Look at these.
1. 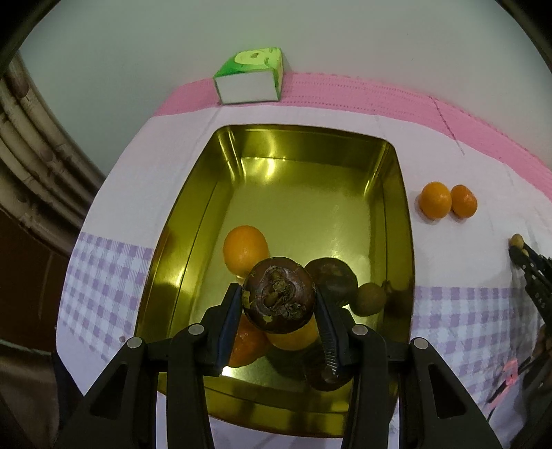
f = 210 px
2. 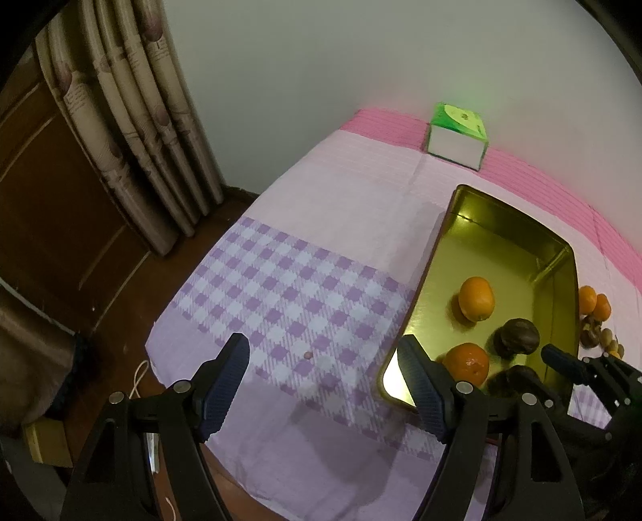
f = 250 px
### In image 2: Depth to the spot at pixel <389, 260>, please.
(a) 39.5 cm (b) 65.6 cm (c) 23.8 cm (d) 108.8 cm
(c) 23.8 cm

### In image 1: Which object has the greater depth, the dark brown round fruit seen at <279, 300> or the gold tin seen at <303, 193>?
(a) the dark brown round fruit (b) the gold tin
(b) the gold tin

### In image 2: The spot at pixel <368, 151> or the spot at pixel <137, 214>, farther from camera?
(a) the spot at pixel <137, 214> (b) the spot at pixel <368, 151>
(a) the spot at pixel <137, 214>

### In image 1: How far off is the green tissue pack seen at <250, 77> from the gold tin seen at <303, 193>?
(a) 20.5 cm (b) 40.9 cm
(a) 20.5 cm

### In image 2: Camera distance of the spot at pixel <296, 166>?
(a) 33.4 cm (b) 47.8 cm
(a) 33.4 cm

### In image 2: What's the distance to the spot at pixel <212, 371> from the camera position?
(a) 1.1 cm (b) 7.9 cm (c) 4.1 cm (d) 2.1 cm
(b) 7.9 cm

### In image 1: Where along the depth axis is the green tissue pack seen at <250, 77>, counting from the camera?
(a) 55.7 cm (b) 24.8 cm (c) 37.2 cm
(b) 24.8 cm

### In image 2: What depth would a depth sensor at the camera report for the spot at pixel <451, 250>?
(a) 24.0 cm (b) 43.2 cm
(a) 24.0 cm

